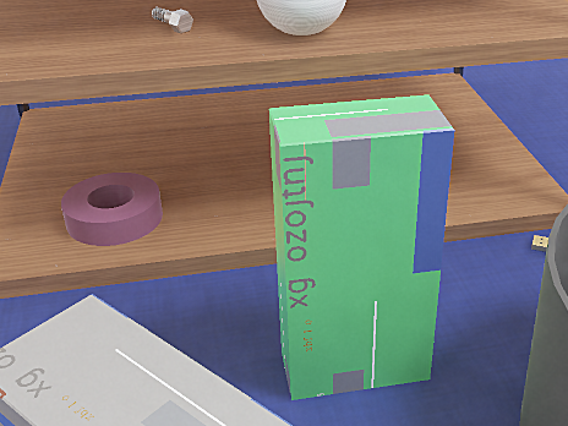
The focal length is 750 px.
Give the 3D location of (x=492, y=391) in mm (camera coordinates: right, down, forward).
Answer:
(116, 99, 411)

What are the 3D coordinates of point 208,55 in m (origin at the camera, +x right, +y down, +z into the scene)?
(-0.044, -0.093, 0.446)

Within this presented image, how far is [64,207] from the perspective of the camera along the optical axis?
527 mm

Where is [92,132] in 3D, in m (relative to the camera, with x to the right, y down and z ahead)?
(-0.165, -0.069, 0.663)

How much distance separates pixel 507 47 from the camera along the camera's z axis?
1.494ft

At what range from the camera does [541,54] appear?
46.2 centimetres

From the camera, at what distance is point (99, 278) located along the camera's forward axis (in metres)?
0.502

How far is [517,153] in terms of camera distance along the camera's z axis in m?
0.608

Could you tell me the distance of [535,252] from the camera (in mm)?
516

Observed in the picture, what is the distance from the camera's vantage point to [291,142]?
12.86 inches

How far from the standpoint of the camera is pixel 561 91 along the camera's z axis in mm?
740

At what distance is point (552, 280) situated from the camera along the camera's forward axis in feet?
1.016
